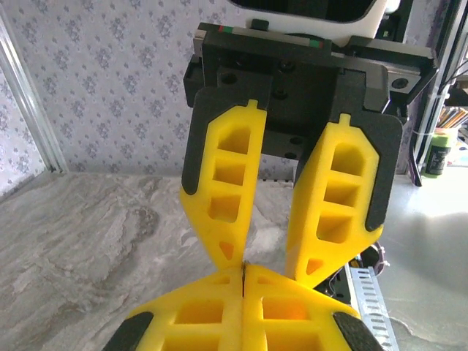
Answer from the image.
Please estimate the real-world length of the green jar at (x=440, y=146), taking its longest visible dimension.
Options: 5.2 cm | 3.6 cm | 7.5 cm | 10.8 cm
10.8 cm
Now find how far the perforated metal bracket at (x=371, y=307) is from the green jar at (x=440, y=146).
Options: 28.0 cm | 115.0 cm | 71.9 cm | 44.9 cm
44.9 cm
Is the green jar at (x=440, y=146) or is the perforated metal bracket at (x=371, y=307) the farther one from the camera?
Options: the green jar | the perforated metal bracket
the green jar
